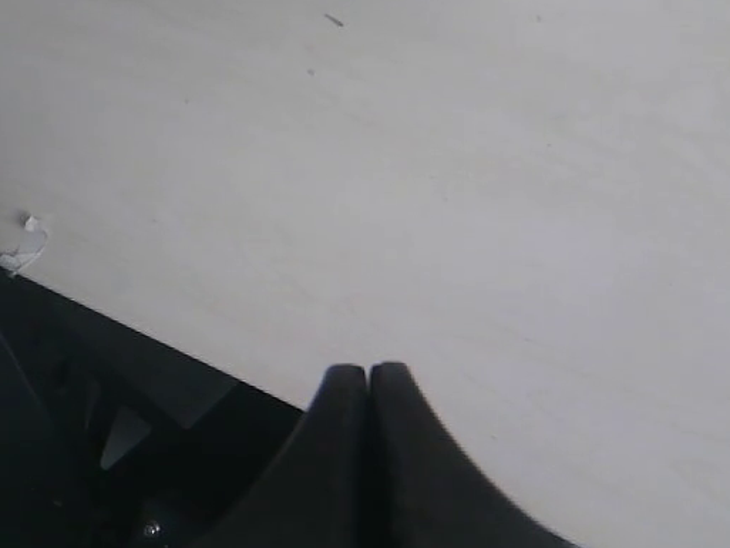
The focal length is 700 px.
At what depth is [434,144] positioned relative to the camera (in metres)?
0.381

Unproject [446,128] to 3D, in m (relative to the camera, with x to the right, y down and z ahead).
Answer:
(0.044, -0.079, 0.379)

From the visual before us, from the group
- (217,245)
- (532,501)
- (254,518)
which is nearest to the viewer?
(254,518)

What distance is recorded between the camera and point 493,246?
1.213ft

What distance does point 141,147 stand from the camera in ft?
1.478

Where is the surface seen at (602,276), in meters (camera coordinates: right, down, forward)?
(0.118, 0.001, 0.351)

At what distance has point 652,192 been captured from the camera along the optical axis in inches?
13.46

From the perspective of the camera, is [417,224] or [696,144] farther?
[417,224]

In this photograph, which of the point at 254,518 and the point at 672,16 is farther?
the point at 672,16

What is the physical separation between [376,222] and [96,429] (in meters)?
0.322

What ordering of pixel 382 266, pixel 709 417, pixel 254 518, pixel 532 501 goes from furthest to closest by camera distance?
pixel 382 266, pixel 532 501, pixel 709 417, pixel 254 518

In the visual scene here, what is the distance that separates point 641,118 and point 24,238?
1.303ft

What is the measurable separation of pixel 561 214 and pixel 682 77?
86mm

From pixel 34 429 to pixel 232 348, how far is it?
0.607ft

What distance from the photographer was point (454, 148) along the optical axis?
377 millimetres

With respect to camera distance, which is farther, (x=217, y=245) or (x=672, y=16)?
(x=217, y=245)

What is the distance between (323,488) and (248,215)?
0.354m

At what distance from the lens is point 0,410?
50.3cm

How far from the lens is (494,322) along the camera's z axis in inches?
14.55

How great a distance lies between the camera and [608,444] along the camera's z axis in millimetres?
351

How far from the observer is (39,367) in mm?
513

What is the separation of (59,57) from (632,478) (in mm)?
437

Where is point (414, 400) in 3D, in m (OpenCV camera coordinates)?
(0.007, 0.018, 0.103)
